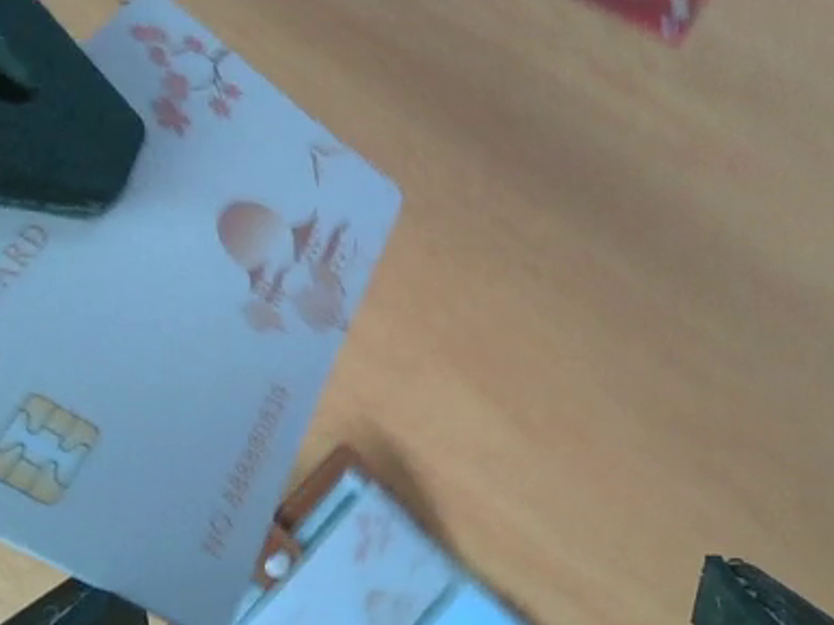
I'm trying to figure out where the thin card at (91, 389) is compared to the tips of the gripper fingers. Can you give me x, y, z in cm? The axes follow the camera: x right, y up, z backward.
(-4.0, 2.4, -0.7)
